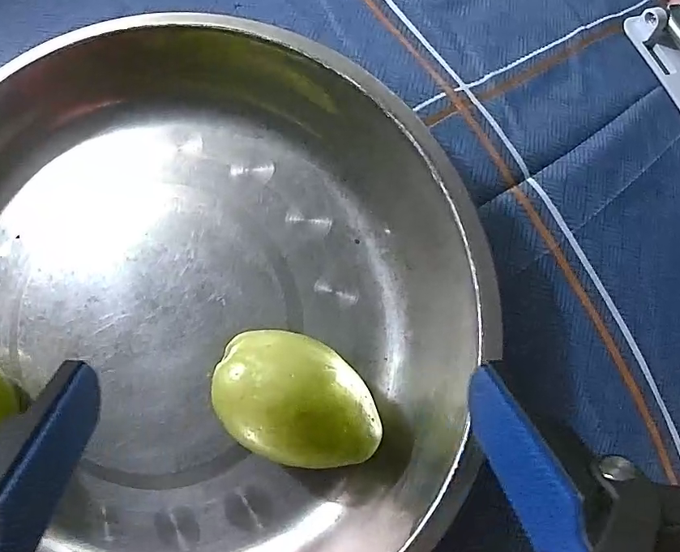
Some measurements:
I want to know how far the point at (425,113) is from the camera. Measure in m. 0.196m
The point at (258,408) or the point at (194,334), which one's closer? the point at (258,408)
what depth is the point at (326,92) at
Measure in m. 0.168m
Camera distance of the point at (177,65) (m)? 0.174m
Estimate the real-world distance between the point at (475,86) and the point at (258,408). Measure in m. 0.160m
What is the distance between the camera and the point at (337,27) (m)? 0.204m
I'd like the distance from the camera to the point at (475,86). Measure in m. 0.202m
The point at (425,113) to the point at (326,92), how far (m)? 0.050m
